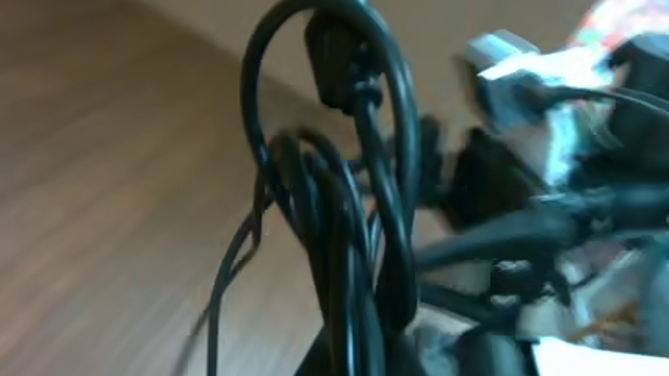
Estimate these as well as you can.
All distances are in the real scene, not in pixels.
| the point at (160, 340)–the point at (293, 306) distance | 15.0 cm |
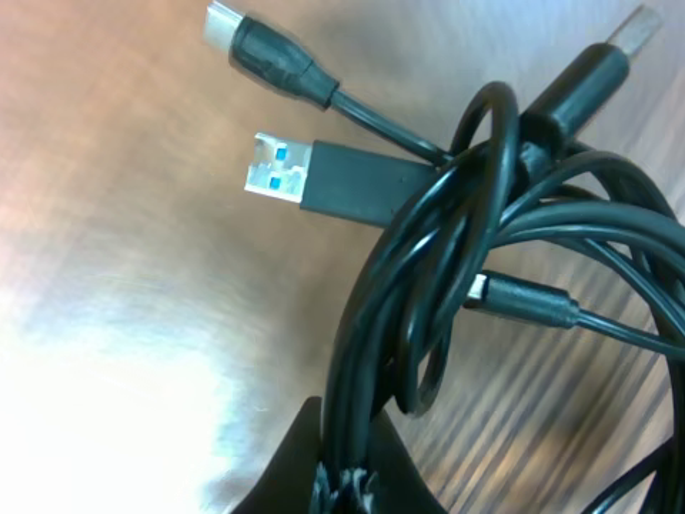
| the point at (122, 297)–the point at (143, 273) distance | 0.9 cm |
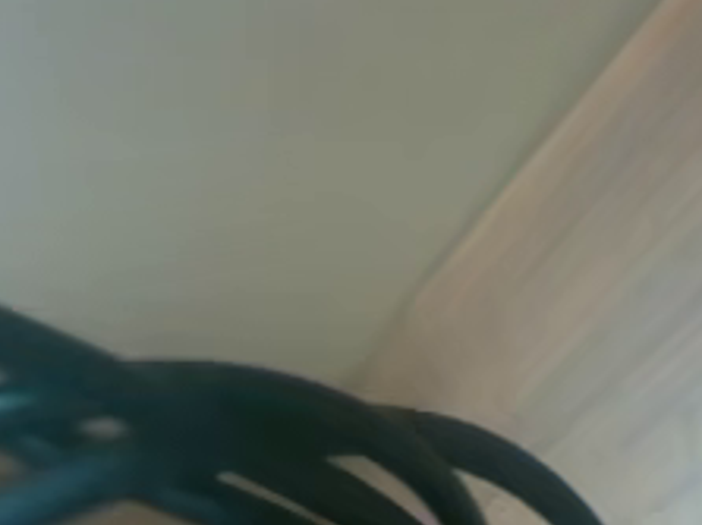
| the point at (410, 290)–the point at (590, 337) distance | 32.4 cm |
